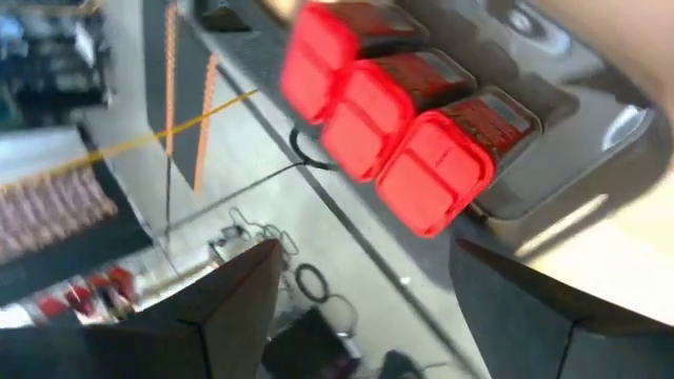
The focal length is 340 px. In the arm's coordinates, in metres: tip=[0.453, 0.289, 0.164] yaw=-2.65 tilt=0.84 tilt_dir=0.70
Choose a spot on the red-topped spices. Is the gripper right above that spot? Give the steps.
Red-topped spices: pixel (405, 111)
Going straight down, the gripper lands at: (489, 177)
Gap right in the image ≈ -0.048 m
Gap up in the image ≈ 0.021 m
Image right, in the arm's axes = (cos(yaw), sin(yaw)) = (cos(-2.65), sin(-2.65)) = (-0.882, -0.472)
Image up, in the arm's axes = (-sin(yaw), cos(yaw)) = (0.472, -0.882)
Move = gap right × image right + gap up × image up = -0.048 × (-0.882, -0.472) + 0.021 × (0.472, -0.882) = (0.052, 0.004) m
Target = tip + move = (0.453, 0.289) + (0.052, 0.004) = (0.505, 0.293) m
Distance to move = √(0.052² + 0.004²) = 0.052 m
Lined up (within 0.02 m)? 0.052 ≥ 0.02, so no
